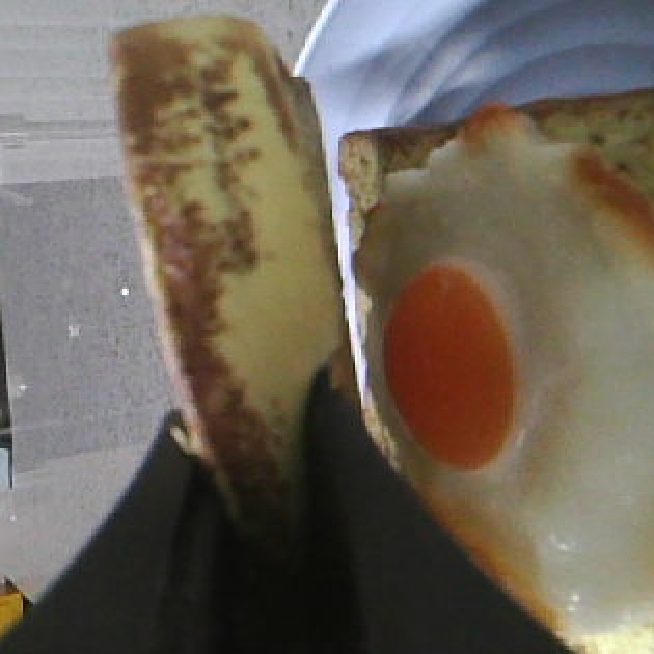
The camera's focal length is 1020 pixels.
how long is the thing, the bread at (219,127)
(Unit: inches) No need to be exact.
Approximately 2 inches
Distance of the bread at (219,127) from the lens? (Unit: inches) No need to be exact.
Approximately 4 inches
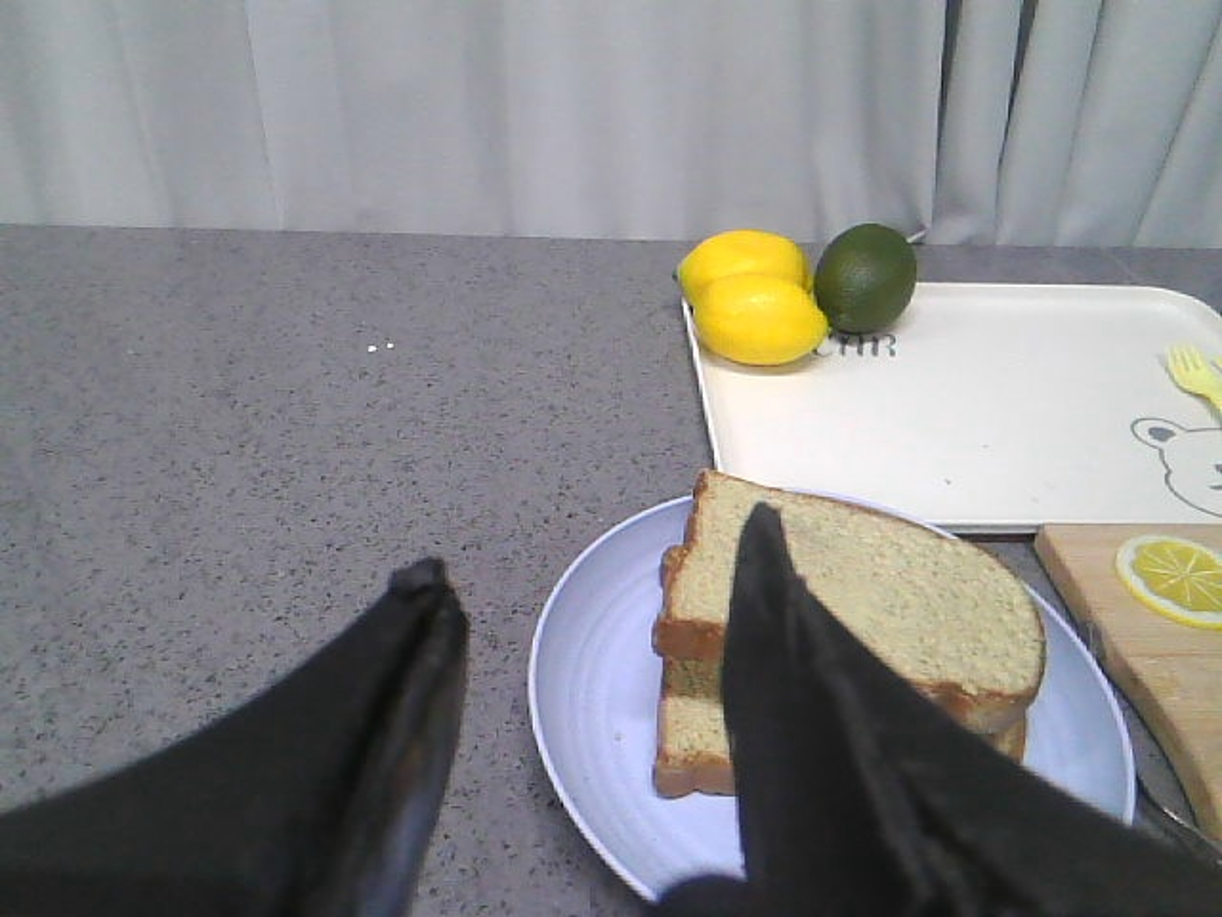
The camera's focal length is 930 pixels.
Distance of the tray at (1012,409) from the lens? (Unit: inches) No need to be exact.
Approximately 23 inches
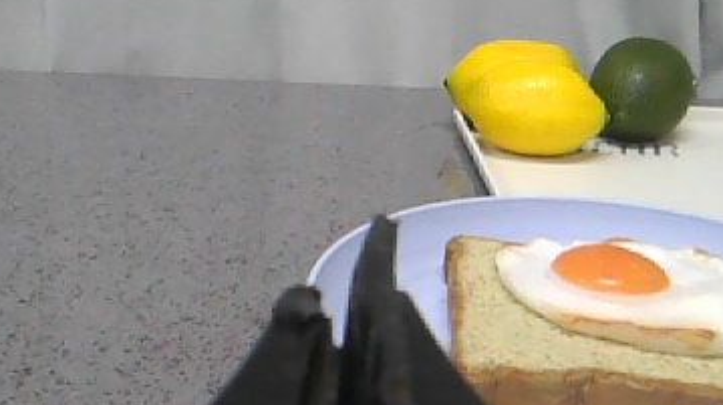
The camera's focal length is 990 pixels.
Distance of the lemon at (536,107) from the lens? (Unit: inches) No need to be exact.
Approximately 23 inches
